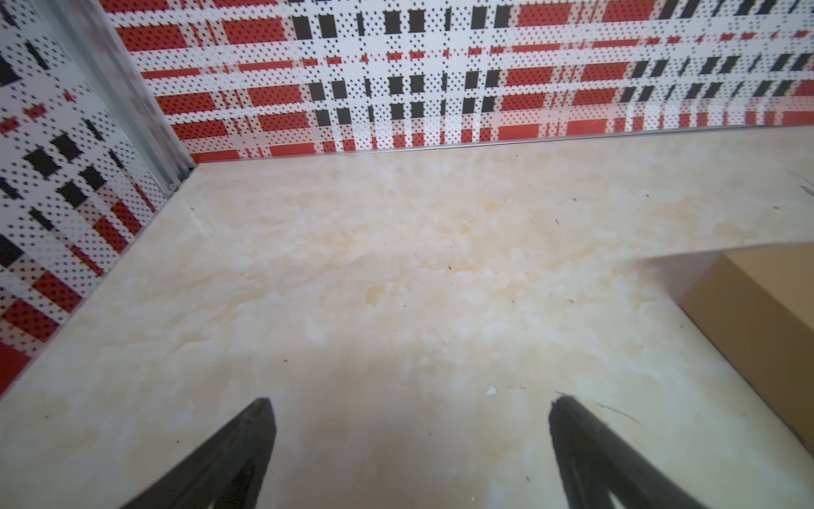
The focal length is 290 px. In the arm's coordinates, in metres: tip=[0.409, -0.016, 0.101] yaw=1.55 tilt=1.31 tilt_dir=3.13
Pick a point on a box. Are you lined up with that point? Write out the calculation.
Box: at (750, 303)
Where the gripper would land, going straight down: (418, 487)
Offset right in the image ≈ 0.211 m
Offset up in the image ≈ 0.075 m
Image right, in the arm's axes = (cos(yaw), sin(yaw)) = (cos(1.55), sin(1.55)) = (0.021, 1.000)
Image up, in the arm's axes = (-sin(yaw), cos(yaw)) = (-1.000, 0.021)
Move = offset right × image right + offset up × image up = 0.211 × (0.021, 1.000) + 0.075 × (-1.000, 0.021) = (-0.071, 0.213) m
Target = tip + move = (0.409, -0.016) + (-0.071, 0.213) = (0.338, 0.197) m
Length of the move = √((-0.071)² + 0.213²) = 0.225 m
Lined up (within 0.02 m)? 0.225 ≥ 0.02, so no
